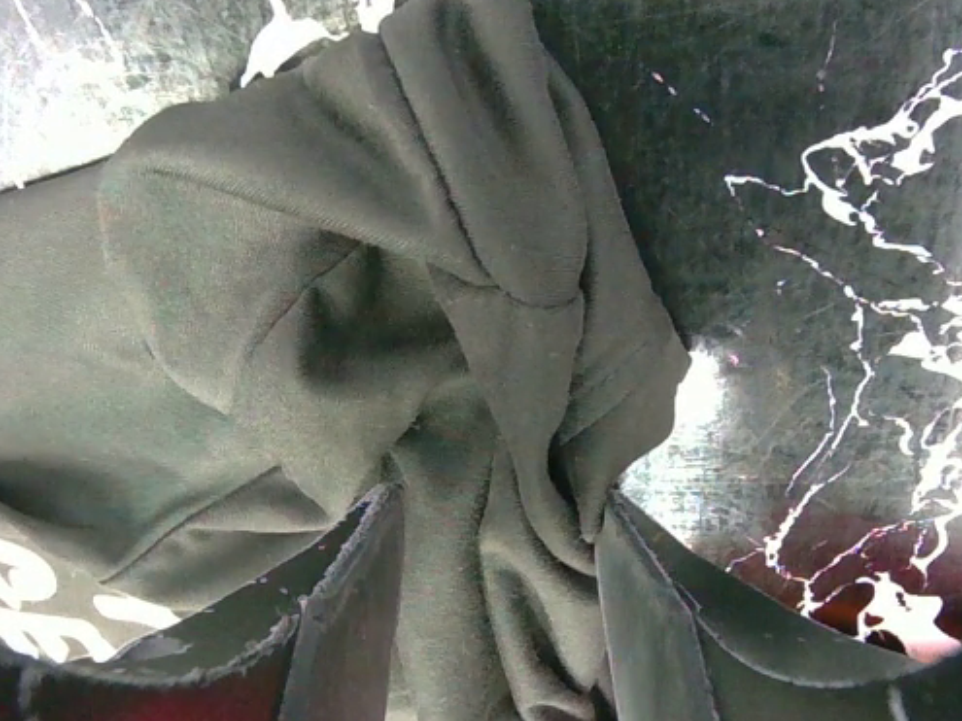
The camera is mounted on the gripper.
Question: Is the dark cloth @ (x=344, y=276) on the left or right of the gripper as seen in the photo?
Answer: left

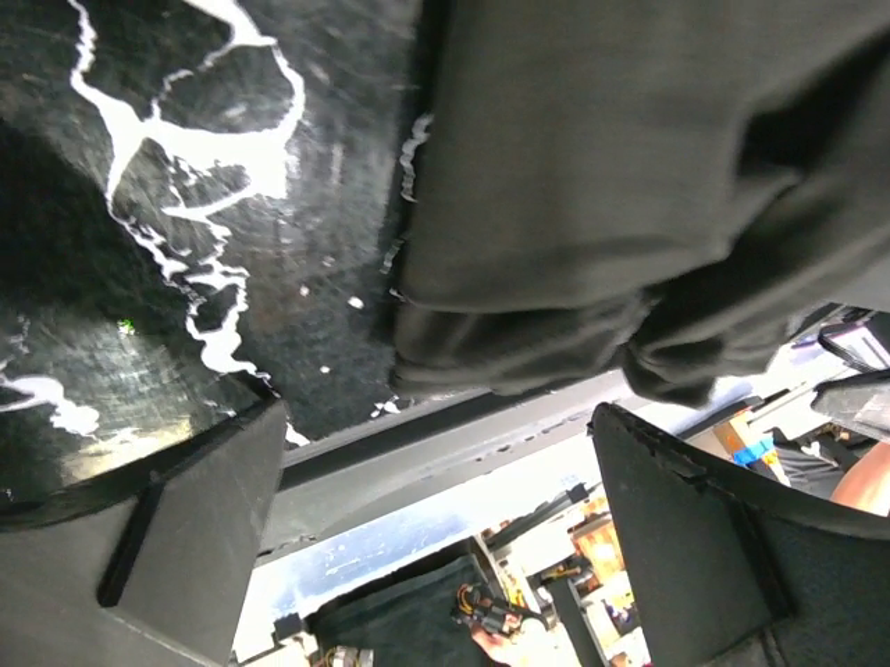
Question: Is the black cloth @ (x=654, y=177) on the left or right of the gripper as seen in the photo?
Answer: right

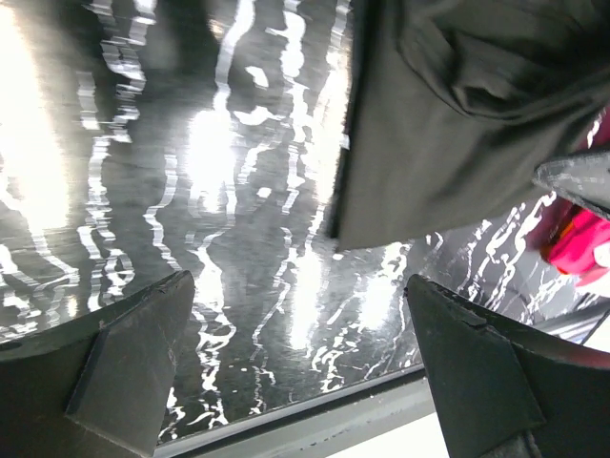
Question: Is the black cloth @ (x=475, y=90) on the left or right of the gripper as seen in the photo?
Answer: right

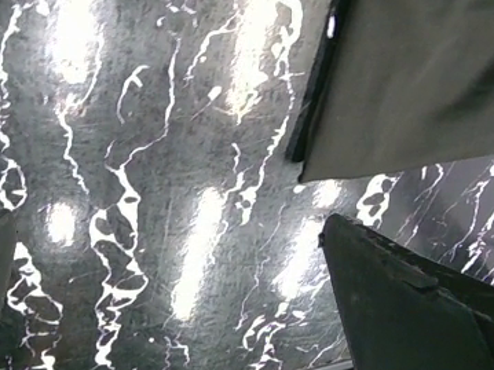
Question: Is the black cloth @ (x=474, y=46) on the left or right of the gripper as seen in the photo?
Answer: right

